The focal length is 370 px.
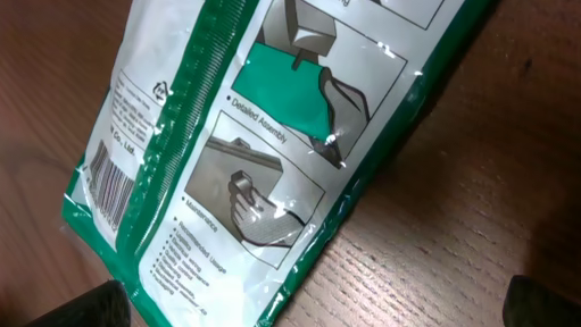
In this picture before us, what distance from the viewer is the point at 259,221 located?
5.35 inches

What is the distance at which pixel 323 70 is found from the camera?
0.386 feet

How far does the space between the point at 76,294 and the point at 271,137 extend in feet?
0.640

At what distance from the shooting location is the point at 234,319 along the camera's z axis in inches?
5.77

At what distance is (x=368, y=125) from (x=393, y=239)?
0.129 feet

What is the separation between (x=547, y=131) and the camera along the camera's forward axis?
0.095 metres

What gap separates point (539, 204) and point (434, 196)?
2.8 centimetres

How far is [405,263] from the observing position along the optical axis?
119 mm

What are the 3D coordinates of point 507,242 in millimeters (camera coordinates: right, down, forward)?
(62, 23, 101)

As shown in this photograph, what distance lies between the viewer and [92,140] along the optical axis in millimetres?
192

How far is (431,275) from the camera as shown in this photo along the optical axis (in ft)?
0.375

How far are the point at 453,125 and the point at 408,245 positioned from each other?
41 mm

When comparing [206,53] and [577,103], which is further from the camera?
[206,53]

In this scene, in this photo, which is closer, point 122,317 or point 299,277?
point 122,317

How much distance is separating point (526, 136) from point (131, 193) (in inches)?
6.12

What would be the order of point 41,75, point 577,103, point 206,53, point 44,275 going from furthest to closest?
point 44,275 → point 41,75 → point 206,53 → point 577,103

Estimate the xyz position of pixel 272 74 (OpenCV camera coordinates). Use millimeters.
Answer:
(-6, -30, 128)

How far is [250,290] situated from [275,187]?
0.042 metres

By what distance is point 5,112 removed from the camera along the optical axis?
27.6 cm

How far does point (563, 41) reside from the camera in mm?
92

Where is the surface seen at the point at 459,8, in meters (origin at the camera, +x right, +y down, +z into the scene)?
(0.044, -0.041, 0.095)

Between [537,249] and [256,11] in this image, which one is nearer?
[537,249]

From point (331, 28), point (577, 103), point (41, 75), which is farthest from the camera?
point (41, 75)
